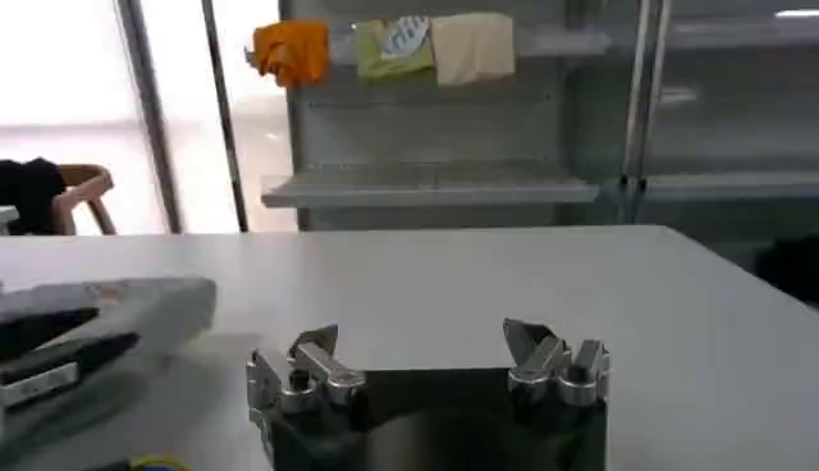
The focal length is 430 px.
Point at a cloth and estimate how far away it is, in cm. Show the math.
Position in the image: (474, 36)
Edges: (434, 52), (513, 43)
Size in the image = √((513 - 434)² + (52 - 43)²) = 80 px
Actual size ≈ 18.8 cm
Depth = focal length × actual size / size in the image = 430 × 18.8 / 80 = 101.0 cm
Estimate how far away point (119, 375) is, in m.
0.311
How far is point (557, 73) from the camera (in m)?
1.349
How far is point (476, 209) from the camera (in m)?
1.451
